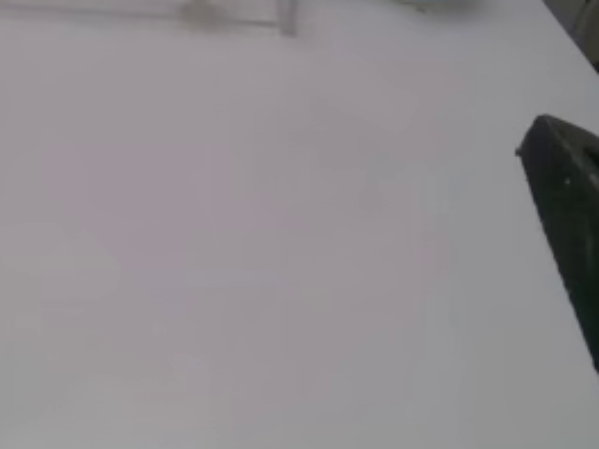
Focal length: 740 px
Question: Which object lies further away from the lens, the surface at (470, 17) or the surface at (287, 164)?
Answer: The surface at (470, 17).

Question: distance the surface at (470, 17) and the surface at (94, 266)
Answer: About 349 millimetres.

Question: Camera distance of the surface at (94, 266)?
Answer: About 317 millimetres.

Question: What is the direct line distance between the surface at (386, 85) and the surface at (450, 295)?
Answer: About 164 millimetres.

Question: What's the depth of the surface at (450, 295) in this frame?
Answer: About 343 millimetres.

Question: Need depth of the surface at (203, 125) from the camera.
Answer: About 399 millimetres.

